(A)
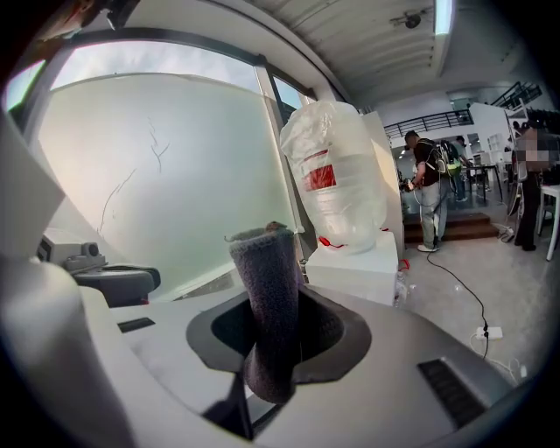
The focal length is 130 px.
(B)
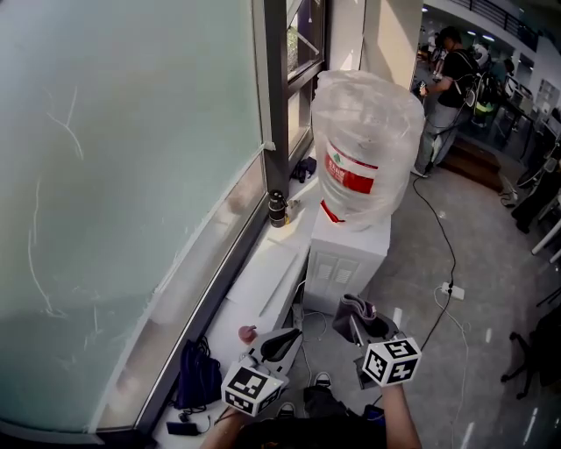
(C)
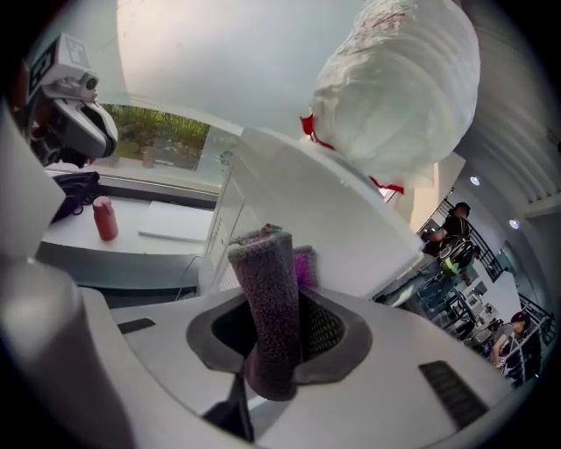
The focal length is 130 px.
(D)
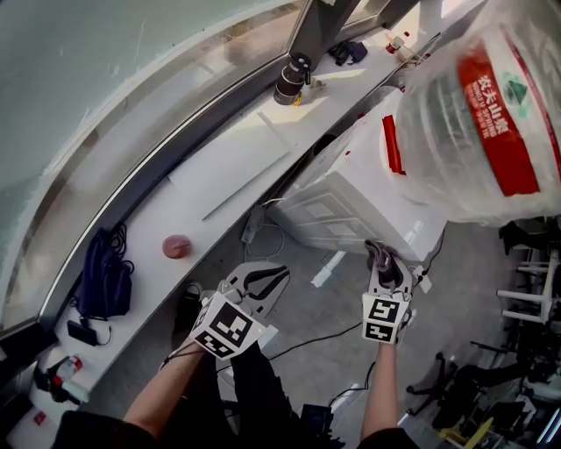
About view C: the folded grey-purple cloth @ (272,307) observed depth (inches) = 2.7
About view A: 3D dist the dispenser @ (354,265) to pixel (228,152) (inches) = 32.9
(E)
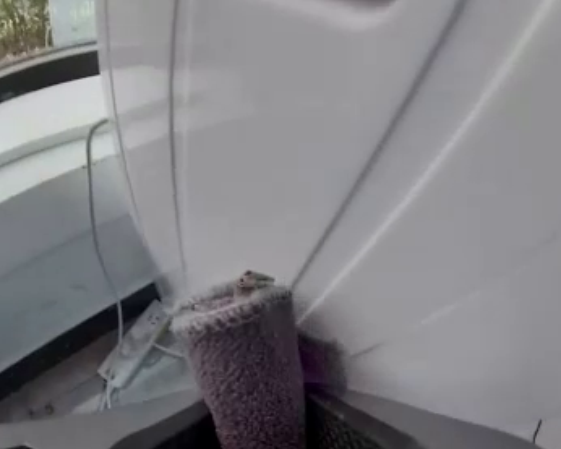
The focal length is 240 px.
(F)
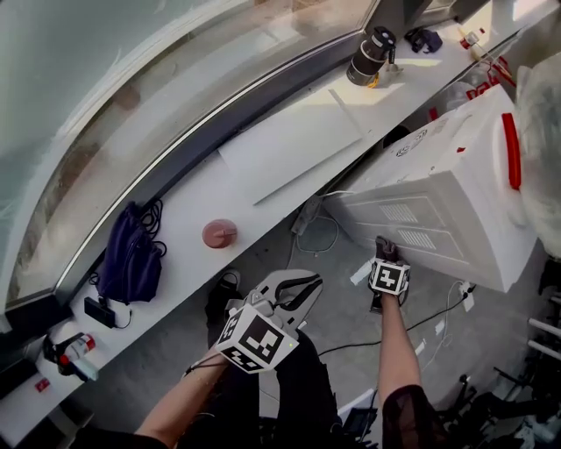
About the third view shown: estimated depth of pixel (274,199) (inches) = 5.3
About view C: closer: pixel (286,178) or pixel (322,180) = pixel (322,180)
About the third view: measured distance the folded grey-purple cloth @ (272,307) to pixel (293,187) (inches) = 3.7
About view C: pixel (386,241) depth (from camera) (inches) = 2.6
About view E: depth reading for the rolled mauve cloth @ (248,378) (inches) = 2.4
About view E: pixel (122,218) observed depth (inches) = 11.5
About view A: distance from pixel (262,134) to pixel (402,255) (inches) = 82.0
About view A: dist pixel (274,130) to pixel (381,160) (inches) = 50.9
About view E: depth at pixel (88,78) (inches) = 13.3
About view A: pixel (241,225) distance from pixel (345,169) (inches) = 24.2
